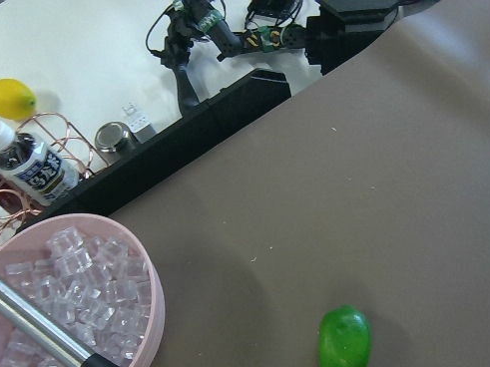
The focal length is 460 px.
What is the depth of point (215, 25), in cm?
70.3
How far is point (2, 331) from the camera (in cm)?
46.1
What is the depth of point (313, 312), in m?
0.475
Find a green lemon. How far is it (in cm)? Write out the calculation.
Location: (345, 333)
Edge pixels: (319, 345), (370, 345)
Apparent span = 370 - 319 = 51 px
Actual span ~ 4.6 cm
Depth = focal length * actual span / apparent span = 460 * 4.6 / 51 = 41.5 cm
